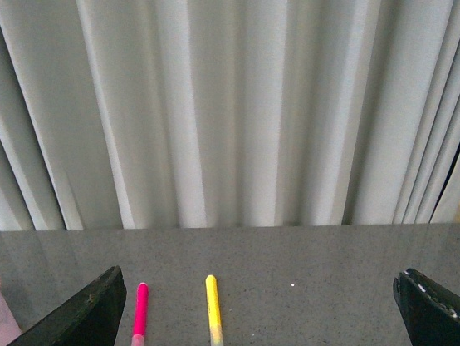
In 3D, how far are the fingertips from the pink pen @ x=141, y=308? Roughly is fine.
40 cm
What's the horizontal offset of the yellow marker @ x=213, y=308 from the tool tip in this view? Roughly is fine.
3 cm to the left
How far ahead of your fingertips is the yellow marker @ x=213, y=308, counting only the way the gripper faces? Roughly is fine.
25 cm
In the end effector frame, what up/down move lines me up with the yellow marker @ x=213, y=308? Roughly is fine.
29 cm down
